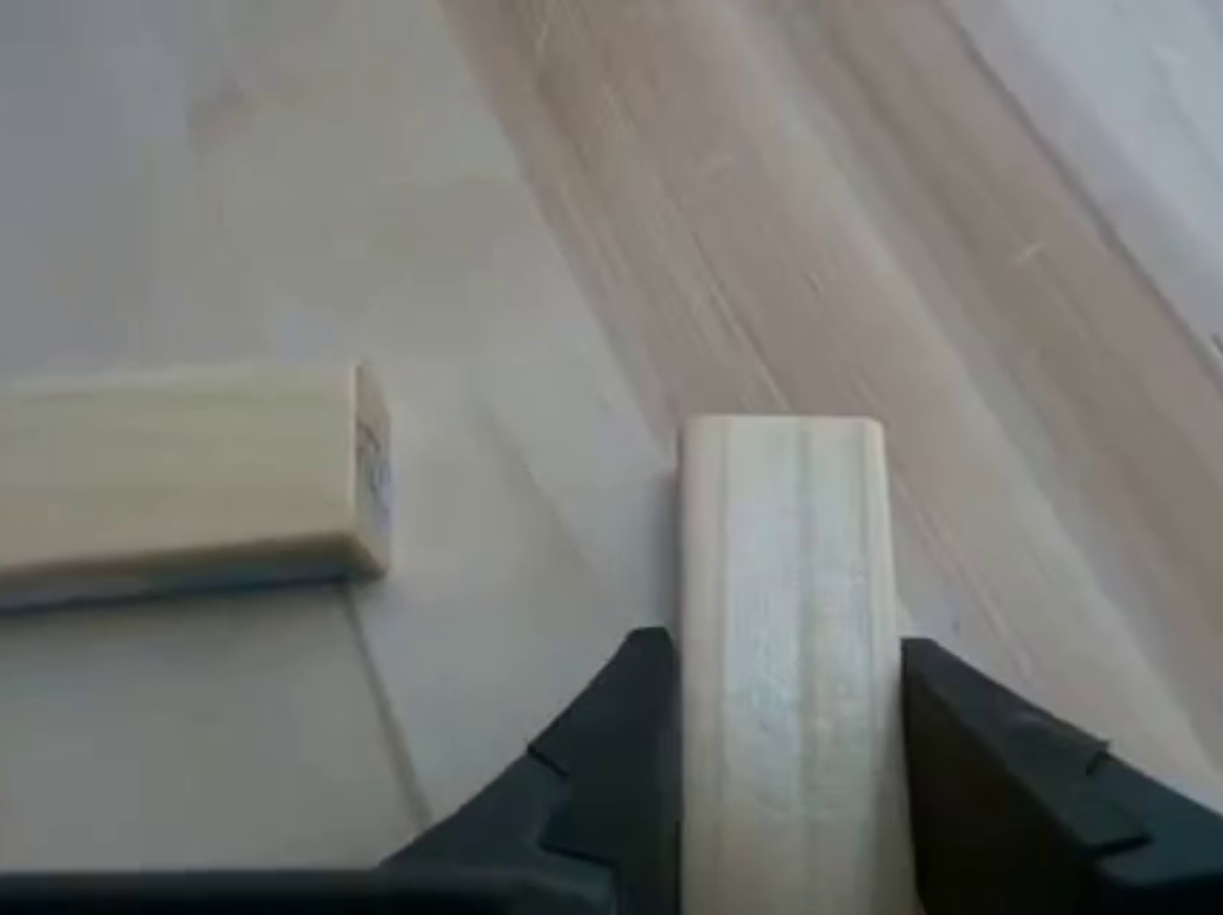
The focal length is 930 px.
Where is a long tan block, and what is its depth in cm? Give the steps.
Pixel: (24, 497)
Edges: (68, 383), (88, 599)
Apparent size = √((88 − 68)² + (599 − 383)²) = 217 px
Real size ≈ 2.6 cm
Distance = focal length × real size ÷ apparent size = 930 × 2.6 ÷ 217 = 11.1 cm
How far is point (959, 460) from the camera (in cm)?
12.4
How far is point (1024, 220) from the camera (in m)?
0.138
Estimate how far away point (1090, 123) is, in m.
0.144
